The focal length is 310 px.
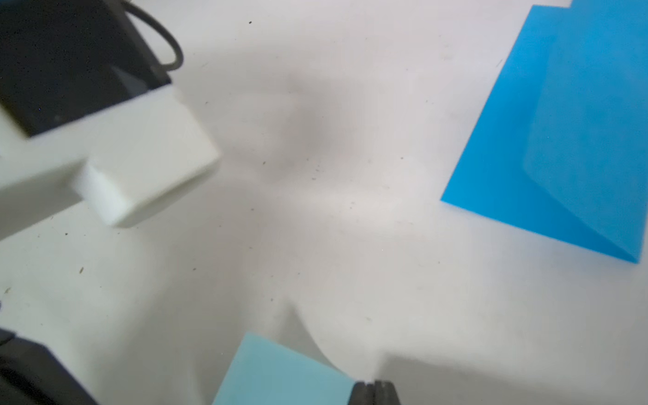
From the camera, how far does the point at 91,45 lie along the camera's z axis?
77 millimetres

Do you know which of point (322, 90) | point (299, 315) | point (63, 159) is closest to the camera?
point (63, 159)

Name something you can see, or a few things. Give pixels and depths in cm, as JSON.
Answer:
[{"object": "darker folded sheet", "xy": [569, 138], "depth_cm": 8.2}]

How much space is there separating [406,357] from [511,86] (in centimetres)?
12.1

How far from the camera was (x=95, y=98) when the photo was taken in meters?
0.076

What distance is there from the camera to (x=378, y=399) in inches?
3.07

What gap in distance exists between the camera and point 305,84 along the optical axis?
8.10 inches

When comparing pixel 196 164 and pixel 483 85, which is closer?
pixel 196 164

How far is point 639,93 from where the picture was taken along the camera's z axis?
3.86 inches

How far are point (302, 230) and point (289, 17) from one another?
0.196 m

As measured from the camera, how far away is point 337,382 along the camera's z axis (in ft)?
0.338

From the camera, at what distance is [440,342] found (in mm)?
97

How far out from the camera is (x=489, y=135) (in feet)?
0.419

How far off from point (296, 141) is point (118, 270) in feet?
0.391

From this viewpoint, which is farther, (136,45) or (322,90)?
(322,90)

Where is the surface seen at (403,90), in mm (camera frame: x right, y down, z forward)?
(43, -55, 164)

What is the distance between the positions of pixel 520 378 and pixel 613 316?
33 millimetres

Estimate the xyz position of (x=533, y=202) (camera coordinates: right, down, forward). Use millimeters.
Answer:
(77, 0, 105)
